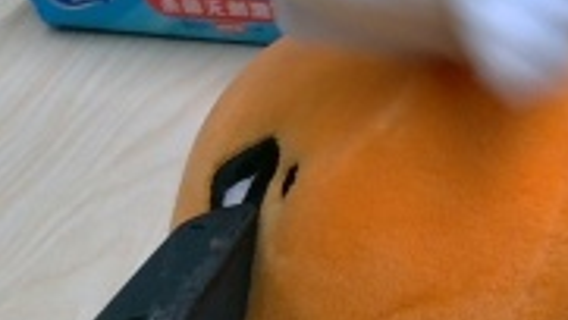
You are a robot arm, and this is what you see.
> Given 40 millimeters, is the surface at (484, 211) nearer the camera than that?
No.
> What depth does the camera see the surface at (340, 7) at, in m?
0.074
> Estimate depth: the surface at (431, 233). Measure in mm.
74
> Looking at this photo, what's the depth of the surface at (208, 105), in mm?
286
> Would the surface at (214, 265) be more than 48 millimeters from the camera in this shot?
Yes.
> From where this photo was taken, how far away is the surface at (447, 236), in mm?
73
